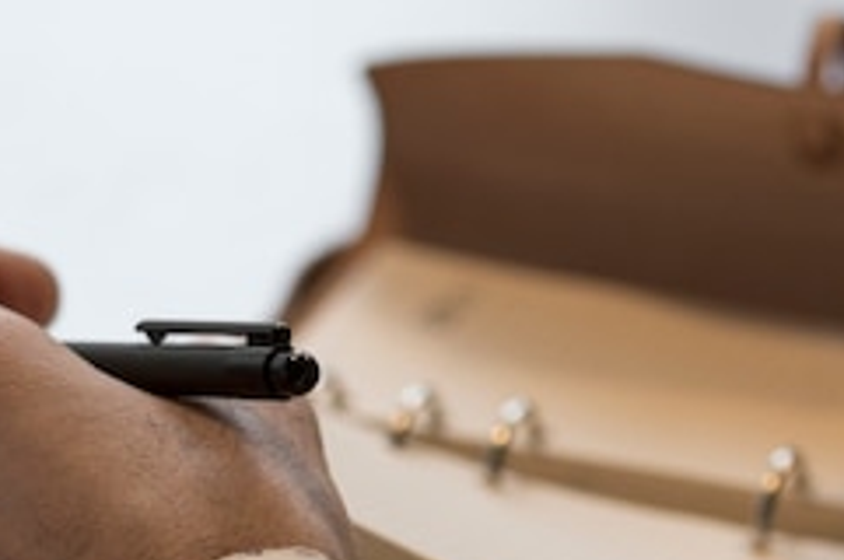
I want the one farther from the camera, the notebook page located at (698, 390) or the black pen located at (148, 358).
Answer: the notebook page
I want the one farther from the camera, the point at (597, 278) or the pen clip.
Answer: the point at (597, 278)
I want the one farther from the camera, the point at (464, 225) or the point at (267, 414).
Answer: the point at (464, 225)
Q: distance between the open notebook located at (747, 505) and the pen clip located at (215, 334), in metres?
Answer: ~0.152 m
